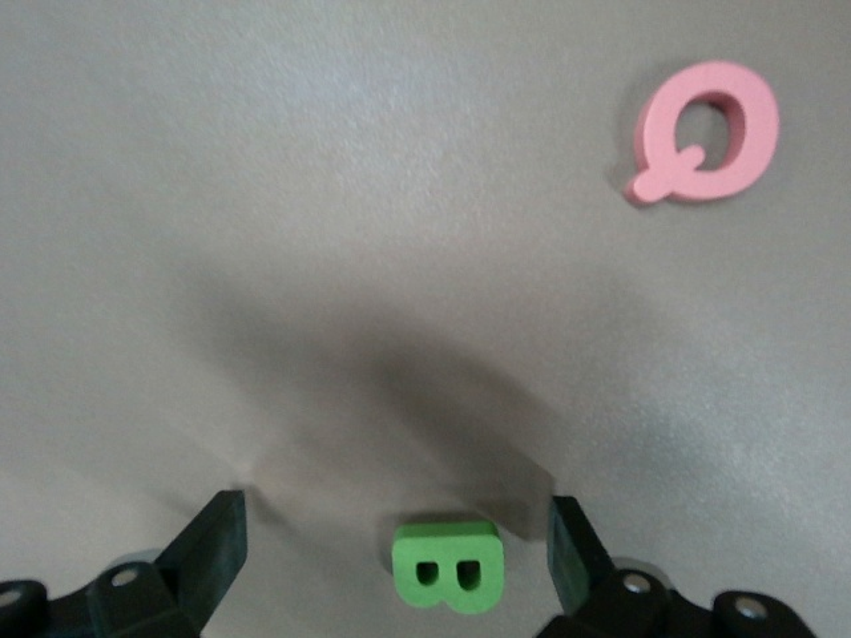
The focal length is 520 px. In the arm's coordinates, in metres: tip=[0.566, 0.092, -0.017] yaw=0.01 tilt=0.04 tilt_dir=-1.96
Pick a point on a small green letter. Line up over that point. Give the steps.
Small green letter: at (444, 561)
Spot straight below the gripper: (397, 519)
Error right in the picture ≈ 0.015 m
Error up in the picture ≈ -0.002 m
Picture right, in the arm's axes = (cos(yaw), sin(yaw)) = (cos(0.01), sin(0.01)) = (1.000, 0.010)
Picture up, in the arm's axes = (-sin(yaw), cos(yaw)) = (-0.010, 1.000)
Move = error right × picture right + error up × picture up = 0.015 × (1.000, 0.010) + (-0.002) × (-0.010, 1.000) = (0.015, -0.002) m
Goal = tip + move = (0.566, 0.092) + (0.015, -0.002) = (0.581, 0.090) m
Distance to move = √(0.015² + (-0.002)²) = 0.015 m
Already lined up (within 0.02 m)? 0.015 < 0.02, so yes
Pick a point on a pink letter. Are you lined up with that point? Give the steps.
Pink letter: at (669, 172)
Spot straight below the gripper: (397, 519)
Error right in the picture ≈ 0.072 m
Error up in the picture ≈ 0.102 m
Picture right, in the arm's axes = (cos(yaw), sin(yaw)) = (cos(0.01), sin(0.01)) = (1.000, 0.010)
Picture up, in the arm's axes = (-sin(yaw), cos(yaw)) = (-0.010, 1.000)
Move = error right × picture right + error up × picture up = 0.072 × (1.000, 0.010) + 0.102 × (-0.010, 1.000) = (0.071, 0.103) m
Goal = tip + move = (0.566, 0.092) + (0.071, 0.103) = (0.637, 0.195) m
Distance to move = √(0.071² + 0.103²) = 0.125 m
Lined up (within 0.02 m)? 0.125 ≥ 0.02, so no
